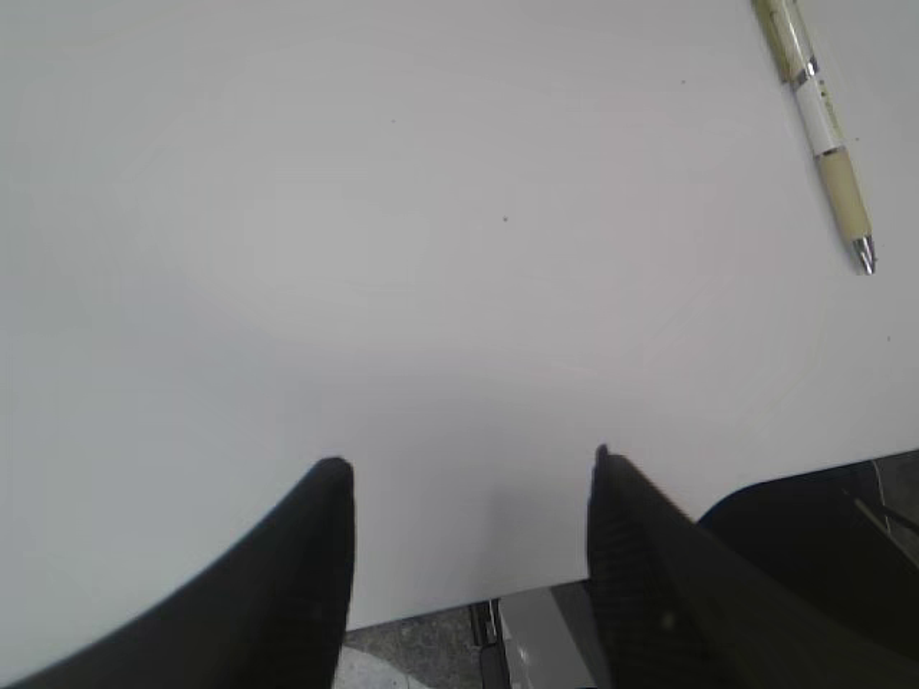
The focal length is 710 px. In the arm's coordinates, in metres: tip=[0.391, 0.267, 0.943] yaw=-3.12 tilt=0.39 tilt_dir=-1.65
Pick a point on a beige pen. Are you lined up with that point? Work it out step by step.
Beige pen: pixel (790, 43)
Spot straight below the gripper: (448, 405)
Gap right in the picture ≈ 0.142 m
Gap up in the picture ≈ 0.155 m
Picture right, in the arm's axes = (cos(yaw), sin(yaw)) = (cos(-3.12), sin(-3.12)) = (-1.000, -0.022)
Picture up, in the arm's axes = (-sin(yaw), cos(yaw)) = (0.022, -1.000)
Move = gap right × picture right + gap up × picture up = 0.142 × (-1.000, -0.022) + 0.155 × (0.022, -1.000) = (-0.139, -0.158) m
Goal = tip + move = (0.391, 0.267) + (-0.139, -0.158) = (0.252, 0.109) m
Distance to move = √((-0.139)² + (-0.158)²) = 0.210 m
Lined up (within 0.02 m)? 0.210 ≥ 0.02, so no
